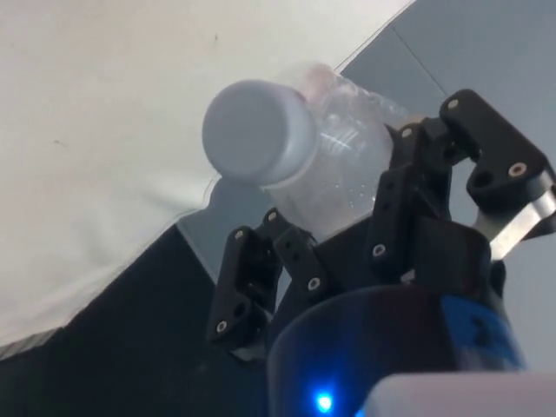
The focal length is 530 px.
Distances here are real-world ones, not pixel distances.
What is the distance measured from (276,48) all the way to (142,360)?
840mm

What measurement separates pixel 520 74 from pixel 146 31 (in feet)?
3.189

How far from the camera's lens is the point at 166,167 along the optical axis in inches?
24.92

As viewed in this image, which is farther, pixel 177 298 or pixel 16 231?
pixel 177 298

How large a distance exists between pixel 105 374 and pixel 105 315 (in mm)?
129

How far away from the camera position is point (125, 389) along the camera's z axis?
1.096 meters

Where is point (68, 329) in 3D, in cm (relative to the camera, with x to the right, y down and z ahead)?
(-40.2, 21.3, 101.3)

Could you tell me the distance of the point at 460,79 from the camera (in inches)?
46.76

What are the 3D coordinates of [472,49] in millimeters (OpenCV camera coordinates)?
(422, -370, 1168)

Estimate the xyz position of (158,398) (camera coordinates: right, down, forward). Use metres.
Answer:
(-0.259, 0.386, 1.138)

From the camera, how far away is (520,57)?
1.130 metres

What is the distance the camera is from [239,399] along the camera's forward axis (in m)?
1.291

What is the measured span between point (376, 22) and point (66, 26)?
408 millimetres

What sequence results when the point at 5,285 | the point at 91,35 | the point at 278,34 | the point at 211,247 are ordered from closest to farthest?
the point at 91,35
the point at 278,34
the point at 5,285
the point at 211,247

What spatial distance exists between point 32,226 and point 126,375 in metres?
0.645

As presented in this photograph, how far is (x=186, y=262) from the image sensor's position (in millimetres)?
1452

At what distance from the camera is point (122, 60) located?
0.410 metres

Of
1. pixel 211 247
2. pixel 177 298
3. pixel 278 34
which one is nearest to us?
pixel 278 34

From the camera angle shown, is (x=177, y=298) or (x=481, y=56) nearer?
(x=481, y=56)

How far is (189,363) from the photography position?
125.1cm

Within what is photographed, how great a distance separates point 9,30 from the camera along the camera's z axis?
0.320 m

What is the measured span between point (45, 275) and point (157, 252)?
2.272 feet

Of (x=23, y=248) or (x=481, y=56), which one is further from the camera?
(x=481, y=56)
